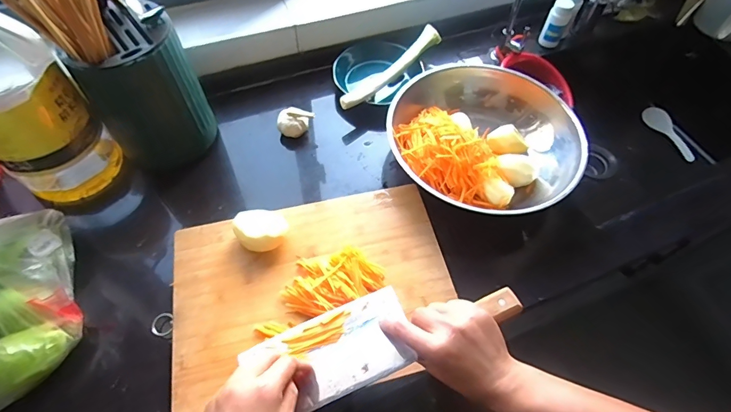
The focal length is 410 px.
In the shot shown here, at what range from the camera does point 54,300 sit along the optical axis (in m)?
0.496

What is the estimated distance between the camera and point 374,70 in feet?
2.715

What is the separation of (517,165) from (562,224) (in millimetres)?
114

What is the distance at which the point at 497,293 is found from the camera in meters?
0.436

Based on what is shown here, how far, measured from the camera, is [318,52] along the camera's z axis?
800mm

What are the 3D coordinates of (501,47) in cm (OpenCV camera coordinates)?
(28.0, -32.5, 83.7)

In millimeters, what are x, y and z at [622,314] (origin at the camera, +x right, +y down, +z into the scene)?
(820, 345, 1298)

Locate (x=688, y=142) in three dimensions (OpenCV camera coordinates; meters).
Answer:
(0.798, -0.157, 1.004)

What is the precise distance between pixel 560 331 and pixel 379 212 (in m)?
1.110

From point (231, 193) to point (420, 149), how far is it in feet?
1.027

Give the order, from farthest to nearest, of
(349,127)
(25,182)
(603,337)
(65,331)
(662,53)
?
(603,337) → (662,53) → (349,127) → (25,182) → (65,331)

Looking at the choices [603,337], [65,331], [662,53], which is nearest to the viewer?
[65,331]

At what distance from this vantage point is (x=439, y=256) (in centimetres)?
58.2

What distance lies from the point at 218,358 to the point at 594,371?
4.389 feet

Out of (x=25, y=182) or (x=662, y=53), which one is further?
(x=662, y=53)

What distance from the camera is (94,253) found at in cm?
93.0

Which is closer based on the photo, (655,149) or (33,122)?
(33,122)

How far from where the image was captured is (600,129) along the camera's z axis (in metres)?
1.089

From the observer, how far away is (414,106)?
74.6cm

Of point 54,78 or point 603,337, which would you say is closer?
point 54,78

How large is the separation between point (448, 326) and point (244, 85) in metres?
0.608

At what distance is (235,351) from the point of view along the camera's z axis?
1.648ft

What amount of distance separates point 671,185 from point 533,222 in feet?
2.247
